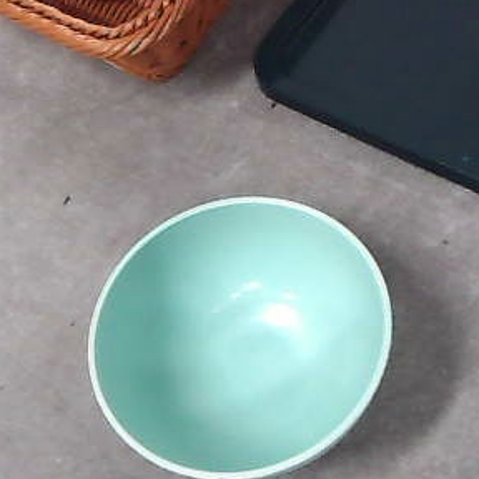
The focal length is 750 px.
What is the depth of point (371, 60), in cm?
38.0
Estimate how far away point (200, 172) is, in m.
0.395
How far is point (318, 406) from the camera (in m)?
0.318
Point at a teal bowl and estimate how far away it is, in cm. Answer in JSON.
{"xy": [240, 346], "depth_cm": 34.9}
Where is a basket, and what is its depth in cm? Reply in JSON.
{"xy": [147, 30], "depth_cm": 36.3}
